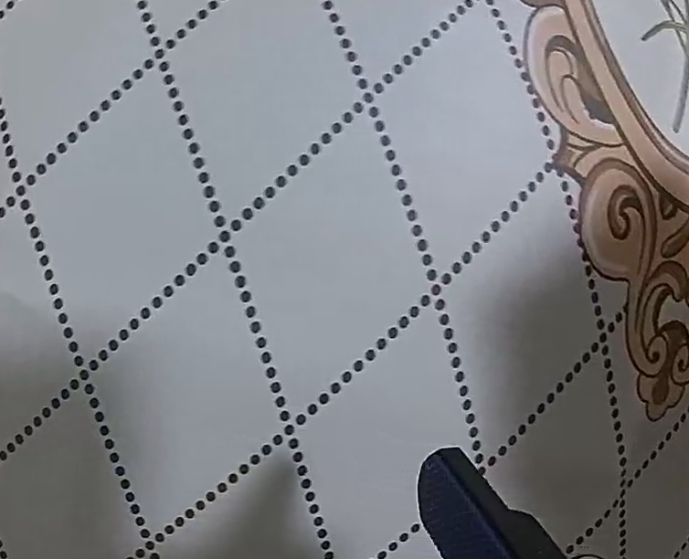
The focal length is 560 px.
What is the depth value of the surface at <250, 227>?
16.7 centimetres
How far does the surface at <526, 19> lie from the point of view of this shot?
17.8 centimetres
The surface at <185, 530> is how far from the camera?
16.7 centimetres
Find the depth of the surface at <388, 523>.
17.6 centimetres
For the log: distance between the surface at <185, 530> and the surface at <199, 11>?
17.1 centimetres
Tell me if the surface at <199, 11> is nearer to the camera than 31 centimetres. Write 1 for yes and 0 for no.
1
